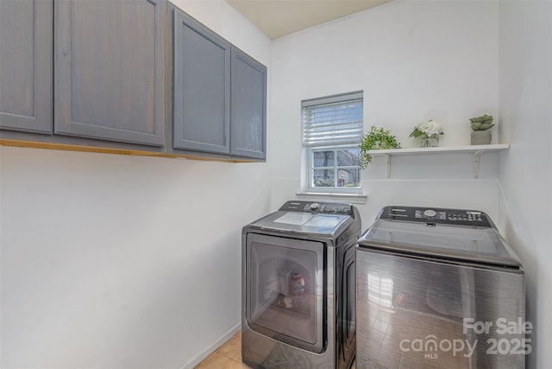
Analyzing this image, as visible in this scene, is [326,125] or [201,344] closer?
[201,344]

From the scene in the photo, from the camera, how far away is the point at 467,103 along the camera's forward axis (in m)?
1.90

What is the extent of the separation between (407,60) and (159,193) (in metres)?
2.18

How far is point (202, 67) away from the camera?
57.3 inches

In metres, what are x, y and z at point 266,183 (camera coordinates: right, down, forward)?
(-0.10, -0.01, 2.74)

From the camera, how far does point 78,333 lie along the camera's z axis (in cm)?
128

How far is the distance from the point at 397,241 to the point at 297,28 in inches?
89.3

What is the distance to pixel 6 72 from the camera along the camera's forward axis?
0.78 meters

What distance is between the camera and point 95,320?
1.34m

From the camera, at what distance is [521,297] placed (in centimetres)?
101

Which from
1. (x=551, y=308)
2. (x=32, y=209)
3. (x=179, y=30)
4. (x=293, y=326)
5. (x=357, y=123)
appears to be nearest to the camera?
(x=551, y=308)

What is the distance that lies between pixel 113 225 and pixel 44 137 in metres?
0.66

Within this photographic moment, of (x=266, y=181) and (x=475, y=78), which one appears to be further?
(x=266, y=181)

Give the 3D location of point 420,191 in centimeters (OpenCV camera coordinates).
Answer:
(116, 6, 206)

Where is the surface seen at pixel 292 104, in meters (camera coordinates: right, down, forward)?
(0.17, -0.83, 2.66)

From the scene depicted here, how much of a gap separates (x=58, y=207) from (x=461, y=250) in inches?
73.2

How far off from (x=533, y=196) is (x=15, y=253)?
2.19m

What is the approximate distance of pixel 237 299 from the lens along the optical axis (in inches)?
92.1

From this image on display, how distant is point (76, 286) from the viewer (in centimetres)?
126

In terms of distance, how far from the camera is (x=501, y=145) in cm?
159

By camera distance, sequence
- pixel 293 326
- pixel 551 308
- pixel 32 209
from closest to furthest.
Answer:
1. pixel 551 308
2. pixel 32 209
3. pixel 293 326

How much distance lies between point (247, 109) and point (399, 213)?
52.4 inches

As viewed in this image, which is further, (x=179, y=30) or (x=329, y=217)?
(x=329, y=217)
